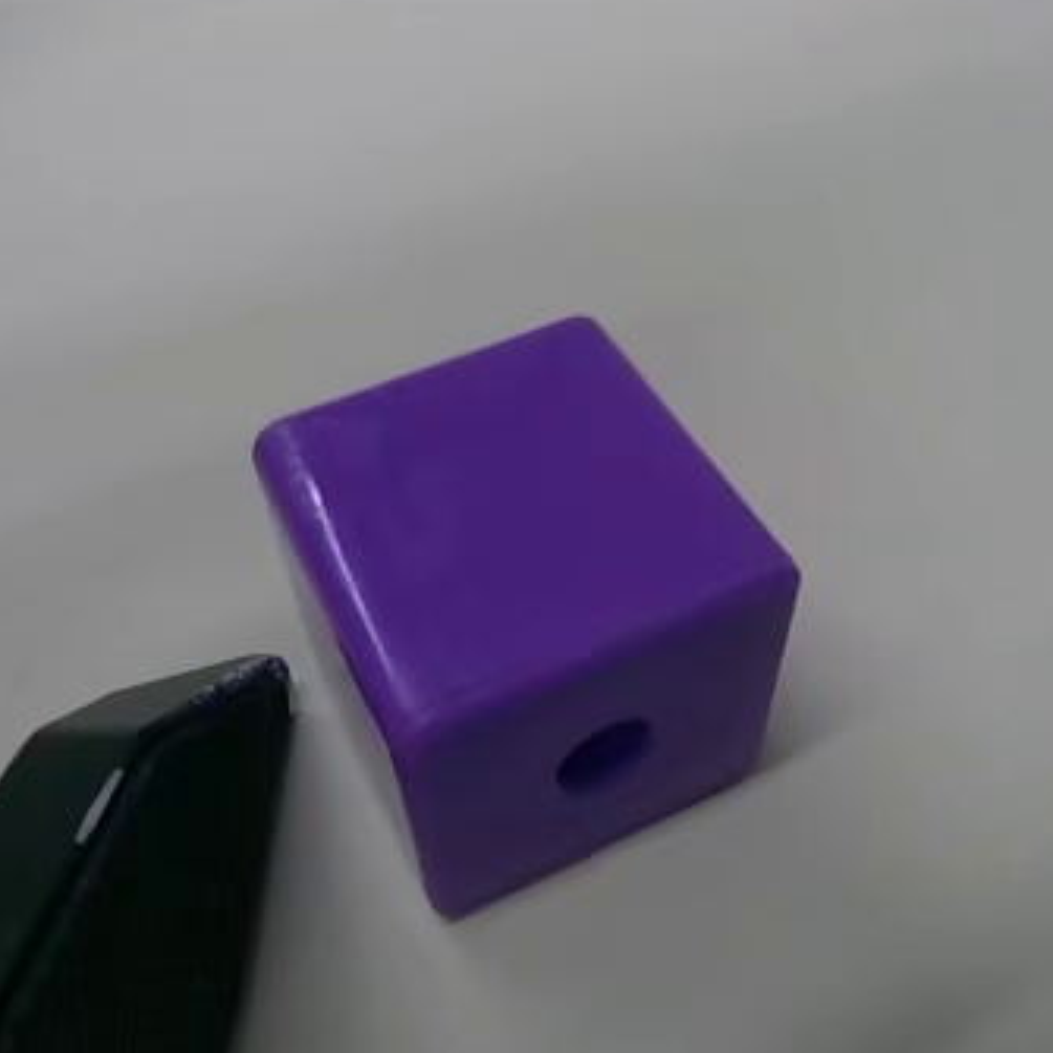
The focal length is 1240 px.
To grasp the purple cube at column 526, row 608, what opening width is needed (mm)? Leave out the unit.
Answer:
30
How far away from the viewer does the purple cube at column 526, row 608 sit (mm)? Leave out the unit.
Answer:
83
